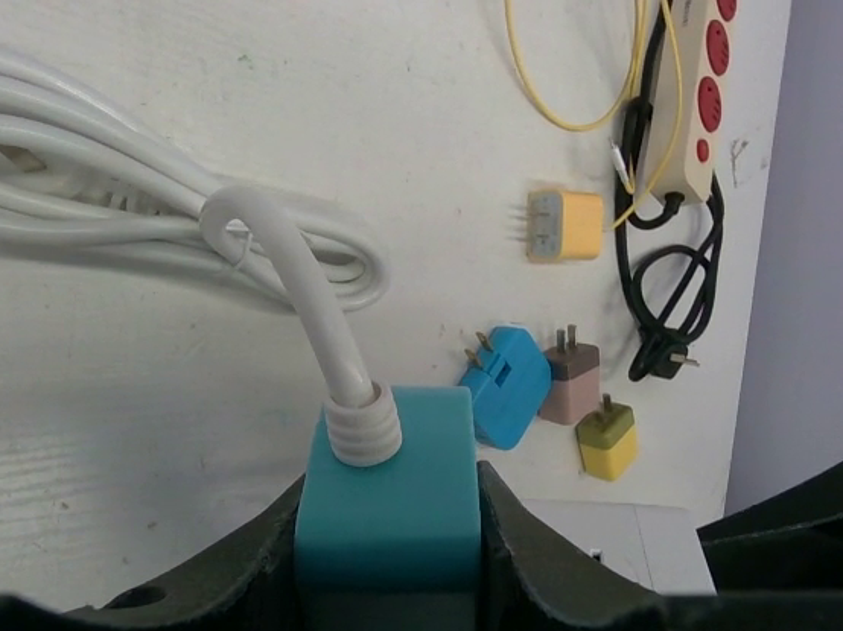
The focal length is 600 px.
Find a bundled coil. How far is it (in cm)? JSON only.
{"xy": [92, 168], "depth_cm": 18.5}
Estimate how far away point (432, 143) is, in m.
0.305
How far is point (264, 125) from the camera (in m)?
0.243
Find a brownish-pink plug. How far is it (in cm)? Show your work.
Pixel: (568, 380)
Edge pixels: (566, 425), (577, 342)
Apparent span = √((577 - 566)² + (425 - 342)²) = 84 px
Actual span ≈ 5.4 cm
Distance from the camera = focal length × actual span / apparent span = 600 × 5.4 / 84 = 38.6 cm
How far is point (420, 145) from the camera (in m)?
0.299
